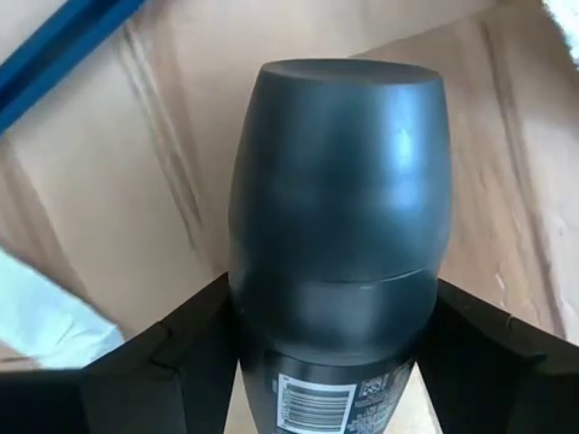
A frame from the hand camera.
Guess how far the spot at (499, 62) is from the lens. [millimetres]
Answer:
93 millimetres.
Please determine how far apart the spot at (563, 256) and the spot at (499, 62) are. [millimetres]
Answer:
56 millimetres.
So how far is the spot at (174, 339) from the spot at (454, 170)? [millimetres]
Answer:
79 millimetres.
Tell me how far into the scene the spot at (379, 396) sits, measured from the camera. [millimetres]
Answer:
83 millimetres.
